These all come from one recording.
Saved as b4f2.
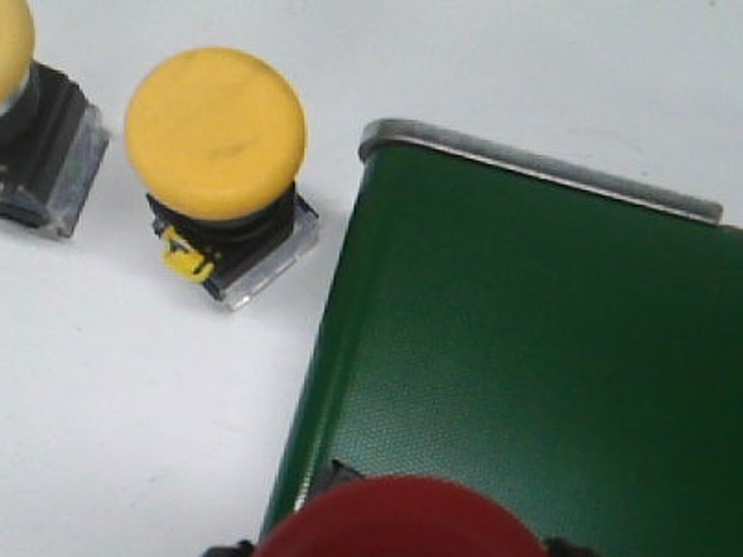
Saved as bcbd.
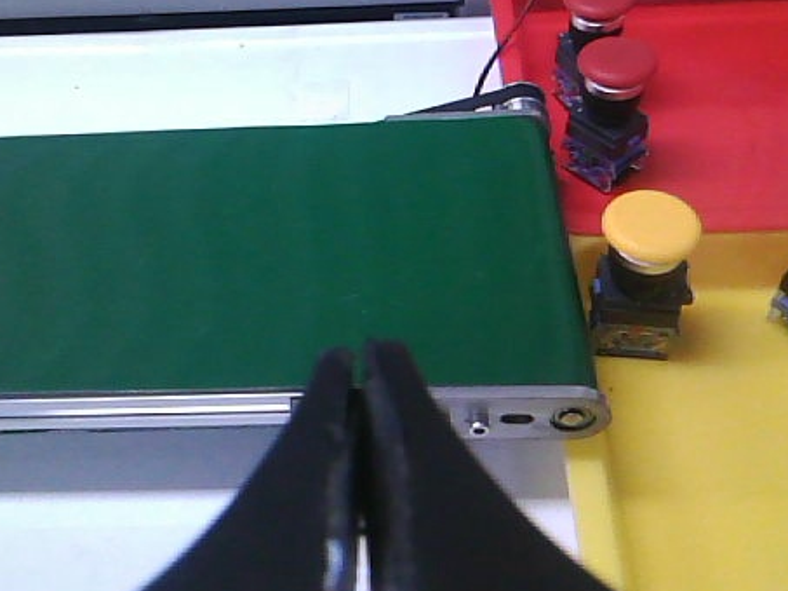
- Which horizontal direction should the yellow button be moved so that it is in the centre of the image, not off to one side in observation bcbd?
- left
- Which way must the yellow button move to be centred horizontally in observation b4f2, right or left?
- right
